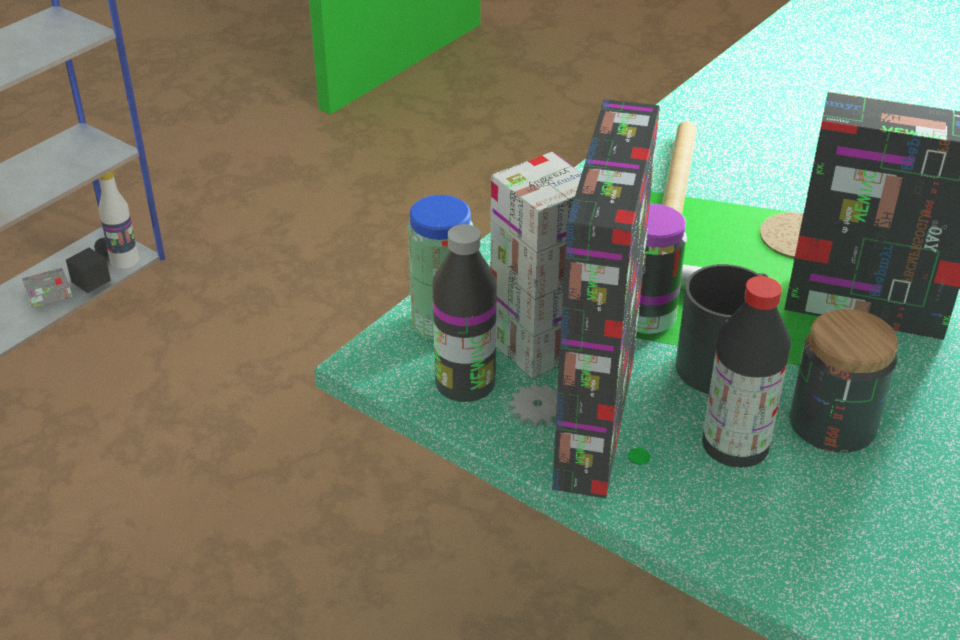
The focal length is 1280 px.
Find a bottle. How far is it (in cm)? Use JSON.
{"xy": [464, 319], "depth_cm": 118.6}
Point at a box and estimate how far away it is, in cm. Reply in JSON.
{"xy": [531, 258], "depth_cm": 119.0}
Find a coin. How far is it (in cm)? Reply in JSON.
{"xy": [639, 456], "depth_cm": 119.4}
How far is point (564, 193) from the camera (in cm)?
117.1
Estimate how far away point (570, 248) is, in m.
0.988
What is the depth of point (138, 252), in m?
2.777
